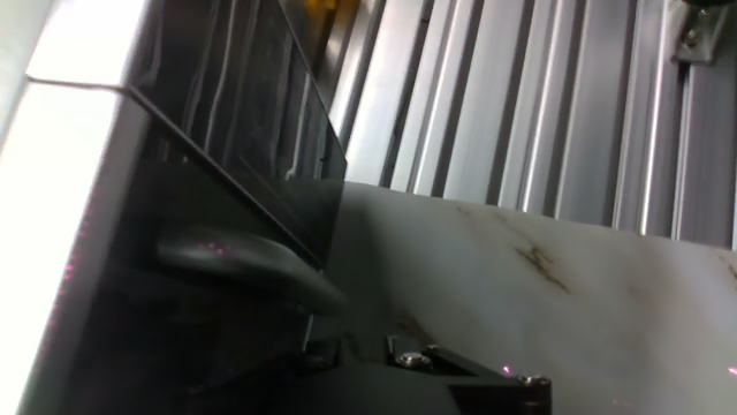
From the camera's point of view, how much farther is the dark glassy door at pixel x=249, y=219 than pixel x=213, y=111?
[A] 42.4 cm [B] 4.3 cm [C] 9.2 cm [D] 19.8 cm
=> [B] 4.3 cm
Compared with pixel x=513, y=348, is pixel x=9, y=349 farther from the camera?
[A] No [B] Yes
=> [A] No
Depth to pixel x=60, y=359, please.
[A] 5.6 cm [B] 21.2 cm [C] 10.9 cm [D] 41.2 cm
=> [C] 10.9 cm
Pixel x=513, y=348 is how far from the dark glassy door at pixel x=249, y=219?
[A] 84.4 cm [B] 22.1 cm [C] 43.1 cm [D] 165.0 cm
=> [B] 22.1 cm
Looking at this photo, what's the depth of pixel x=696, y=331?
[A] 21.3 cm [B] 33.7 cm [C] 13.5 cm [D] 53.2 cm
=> [B] 33.7 cm
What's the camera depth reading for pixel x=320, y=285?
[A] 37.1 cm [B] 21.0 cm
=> [B] 21.0 cm
